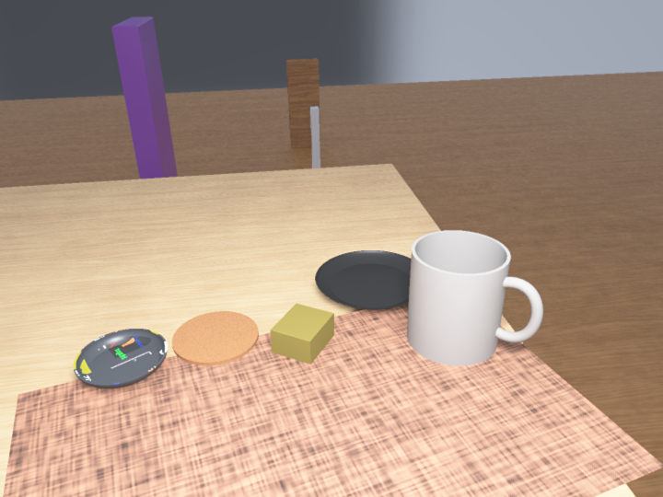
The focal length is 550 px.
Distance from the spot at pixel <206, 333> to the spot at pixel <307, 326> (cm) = 10.9
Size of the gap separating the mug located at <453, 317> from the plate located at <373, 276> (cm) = 1.3
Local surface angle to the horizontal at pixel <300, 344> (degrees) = 90
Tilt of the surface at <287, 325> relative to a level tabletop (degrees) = 0
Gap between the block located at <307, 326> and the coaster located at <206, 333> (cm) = 2.1
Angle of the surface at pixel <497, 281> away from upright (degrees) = 0
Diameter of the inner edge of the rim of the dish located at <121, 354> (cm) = 8.0
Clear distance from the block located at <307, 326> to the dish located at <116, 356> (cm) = 9.8
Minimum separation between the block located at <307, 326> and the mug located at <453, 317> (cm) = 7.3
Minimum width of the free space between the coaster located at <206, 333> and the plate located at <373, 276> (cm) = 8.2
